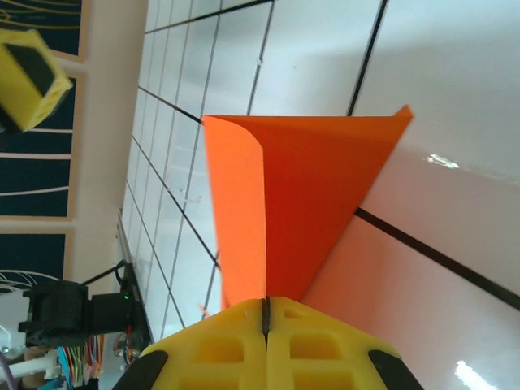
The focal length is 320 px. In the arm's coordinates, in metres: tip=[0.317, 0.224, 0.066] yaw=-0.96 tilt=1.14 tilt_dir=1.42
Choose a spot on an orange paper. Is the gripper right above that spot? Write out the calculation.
Orange paper: pixel (291, 178)
Spot straight below the gripper: (394, 302)
Error right in the image ≈ -0.011 m
Error up in the image ≈ 0.047 m
Image right, in the arm's axes = (cos(yaw), sin(yaw)) = (cos(-0.96), sin(-0.96)) = (0.574, -0.819)
Image up, in the arm's axes = (-sin(yaw), cos(yaw)) = (0.819, 0.574)
Move = error right × image right + error up × image up = -0.011 × (0.574, -0.819) + 0.047 × (0.819, 0.574) = (0.032, 0.036) m
Target = tip + move = (0.317, 0.224) + (0.032, 0.036) = (0.349, 0.260) m
Length of the move = √(0.032² + 0.036²) = 0.048 m
Lined up (within 0.02 m)? 0.048 ≥ 0.02, so no
